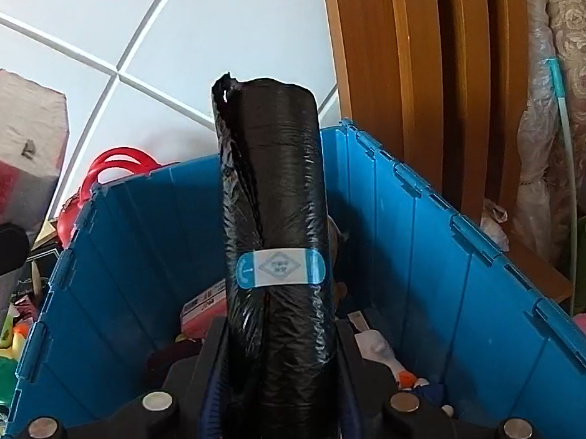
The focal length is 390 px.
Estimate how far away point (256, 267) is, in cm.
10.4
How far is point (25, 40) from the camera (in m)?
0.581
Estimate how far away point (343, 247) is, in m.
0.634
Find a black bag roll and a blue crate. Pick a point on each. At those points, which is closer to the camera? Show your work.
Black bag roll: at (279, 424), depth ≈ 9.3 cm
Blue crate: at (459, 314), depth ≈ 32.0 cm
Depths: 9.3 < 32.0
Closer to the camera: black bag roll
